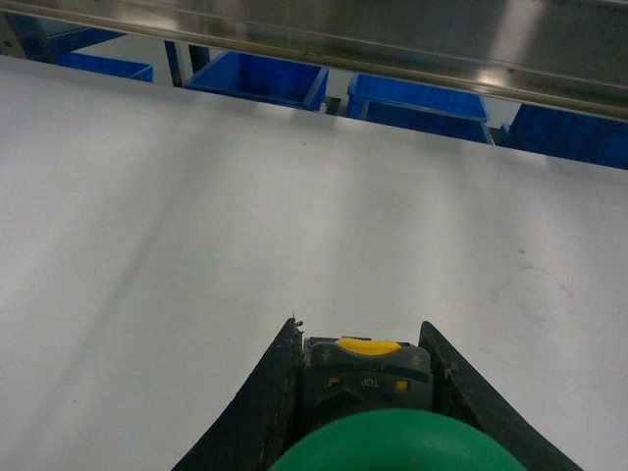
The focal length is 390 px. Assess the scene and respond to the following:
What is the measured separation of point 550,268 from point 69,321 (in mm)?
419

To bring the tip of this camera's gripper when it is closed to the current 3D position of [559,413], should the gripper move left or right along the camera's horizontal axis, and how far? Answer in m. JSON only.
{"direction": "right", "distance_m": 0.167}

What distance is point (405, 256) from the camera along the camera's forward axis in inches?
14.47

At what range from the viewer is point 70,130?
0.436m

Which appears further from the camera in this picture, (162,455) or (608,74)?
(608,74)

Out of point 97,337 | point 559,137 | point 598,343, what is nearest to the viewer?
point 97,337

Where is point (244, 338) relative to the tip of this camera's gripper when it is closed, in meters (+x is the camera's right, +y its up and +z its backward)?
(-0.067, -0.048, -0.196)

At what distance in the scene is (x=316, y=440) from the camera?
0.065 metres

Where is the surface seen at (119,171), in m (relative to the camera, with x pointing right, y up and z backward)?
(-0.207, 0.075, -0.400)

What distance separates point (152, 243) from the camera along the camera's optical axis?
13.61 inches

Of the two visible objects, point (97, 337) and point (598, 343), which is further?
point (598, 343)

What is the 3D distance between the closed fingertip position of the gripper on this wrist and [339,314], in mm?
223

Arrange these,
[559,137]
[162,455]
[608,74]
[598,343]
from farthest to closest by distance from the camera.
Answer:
[559,137]
[608,74]
[598,343]
[162,455]

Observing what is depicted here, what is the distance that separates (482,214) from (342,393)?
1.255 feet

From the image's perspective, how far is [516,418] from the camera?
69mm

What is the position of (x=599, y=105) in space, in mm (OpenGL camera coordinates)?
(283, 142, -396)

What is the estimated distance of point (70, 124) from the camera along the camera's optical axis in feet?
1.452

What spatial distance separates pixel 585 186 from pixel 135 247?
494mm

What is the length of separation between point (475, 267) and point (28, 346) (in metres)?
0.366

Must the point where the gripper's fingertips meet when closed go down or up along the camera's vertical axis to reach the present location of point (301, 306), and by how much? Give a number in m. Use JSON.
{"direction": "down", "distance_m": 0.028}

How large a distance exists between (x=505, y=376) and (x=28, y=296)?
372 millimetres

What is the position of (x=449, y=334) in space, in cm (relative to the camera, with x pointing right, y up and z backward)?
(10.5, -7.3, -32.0)

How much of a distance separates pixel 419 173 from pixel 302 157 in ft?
0.438

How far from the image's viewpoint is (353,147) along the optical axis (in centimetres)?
46.3

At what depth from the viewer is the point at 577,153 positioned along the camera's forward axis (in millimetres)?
738

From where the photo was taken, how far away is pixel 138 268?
12.89 inches

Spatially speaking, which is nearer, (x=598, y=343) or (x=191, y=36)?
(x=598, y=343)
